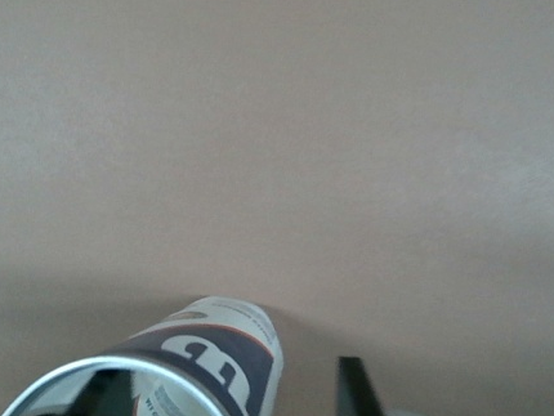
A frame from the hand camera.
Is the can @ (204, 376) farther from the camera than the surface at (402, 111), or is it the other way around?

surface at (402, 111)

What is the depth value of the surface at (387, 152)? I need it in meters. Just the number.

0.338

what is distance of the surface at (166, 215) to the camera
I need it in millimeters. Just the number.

342

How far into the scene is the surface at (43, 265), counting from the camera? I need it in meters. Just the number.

0.343

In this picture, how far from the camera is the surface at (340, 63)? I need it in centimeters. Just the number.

34.3

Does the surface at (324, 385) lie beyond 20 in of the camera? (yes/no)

no

